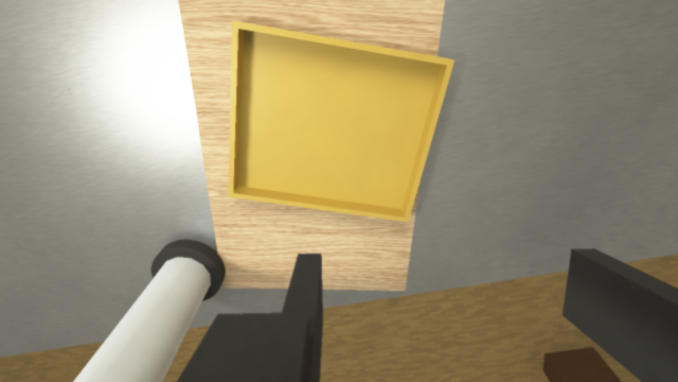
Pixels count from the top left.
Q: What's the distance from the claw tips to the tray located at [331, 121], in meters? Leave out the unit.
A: 0.276
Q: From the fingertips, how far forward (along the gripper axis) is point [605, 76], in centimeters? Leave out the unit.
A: 25.7
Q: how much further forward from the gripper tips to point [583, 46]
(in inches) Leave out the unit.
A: 9.9
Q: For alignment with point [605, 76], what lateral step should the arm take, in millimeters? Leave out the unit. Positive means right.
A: 247
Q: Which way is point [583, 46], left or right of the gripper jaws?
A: right
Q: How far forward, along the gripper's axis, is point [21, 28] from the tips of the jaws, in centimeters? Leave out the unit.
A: 25.4
